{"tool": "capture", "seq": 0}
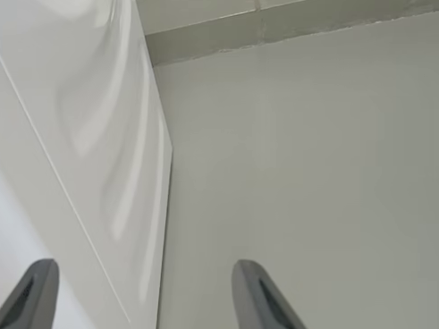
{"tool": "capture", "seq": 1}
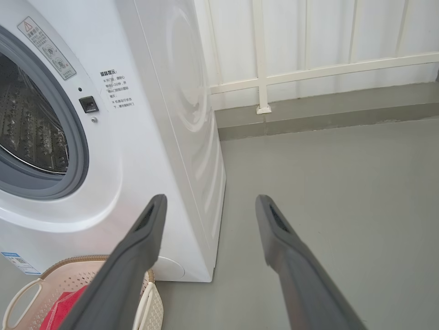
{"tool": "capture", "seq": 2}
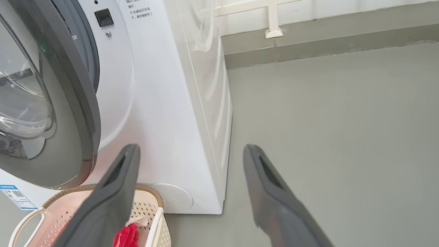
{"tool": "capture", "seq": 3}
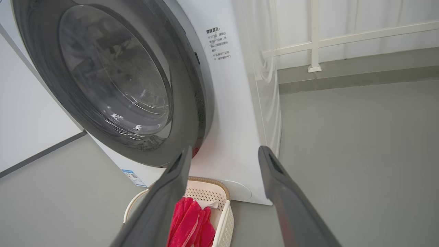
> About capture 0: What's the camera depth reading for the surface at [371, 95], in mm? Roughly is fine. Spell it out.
Seven hundred sixty-seven millimetres
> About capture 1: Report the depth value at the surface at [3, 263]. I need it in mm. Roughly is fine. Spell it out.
Seven hundred millimetres
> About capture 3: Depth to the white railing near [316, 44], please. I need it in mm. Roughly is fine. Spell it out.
Nine hundred twenty-two millimetres
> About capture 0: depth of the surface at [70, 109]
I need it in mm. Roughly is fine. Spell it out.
Three hundred five millimetres
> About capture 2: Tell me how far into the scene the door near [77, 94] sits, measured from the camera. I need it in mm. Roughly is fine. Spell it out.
Two hundred ninety-two millimetres
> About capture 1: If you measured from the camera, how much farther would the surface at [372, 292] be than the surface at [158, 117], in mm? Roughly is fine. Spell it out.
One hundred fifty-eight millimetres
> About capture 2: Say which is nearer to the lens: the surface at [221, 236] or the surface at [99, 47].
The surface at [99, 47]
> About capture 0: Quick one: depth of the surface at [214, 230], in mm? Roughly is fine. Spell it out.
Five hundred eighty-five millimetres
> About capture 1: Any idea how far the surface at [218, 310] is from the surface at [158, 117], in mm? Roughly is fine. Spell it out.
Four hundred thirty millimetres
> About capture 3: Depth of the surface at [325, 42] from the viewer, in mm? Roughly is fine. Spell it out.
Nine hundred four millimetres
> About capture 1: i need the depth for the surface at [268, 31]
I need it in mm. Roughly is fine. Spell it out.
One thousand fifteen millimetres
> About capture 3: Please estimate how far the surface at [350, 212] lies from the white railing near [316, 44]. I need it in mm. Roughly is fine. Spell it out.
Eight hundred fifty-two millimetres
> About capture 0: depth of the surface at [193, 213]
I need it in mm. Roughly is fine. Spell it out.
Six hundred fourteen millimetres
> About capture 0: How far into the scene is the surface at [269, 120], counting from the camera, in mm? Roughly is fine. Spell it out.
Seven hundred fifty-seven millimetres
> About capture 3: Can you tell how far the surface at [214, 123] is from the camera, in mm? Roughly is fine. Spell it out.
Three hundred sixty-three millimetres
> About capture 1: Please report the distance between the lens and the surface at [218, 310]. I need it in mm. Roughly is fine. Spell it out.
Four hundred eighty-six millimetres
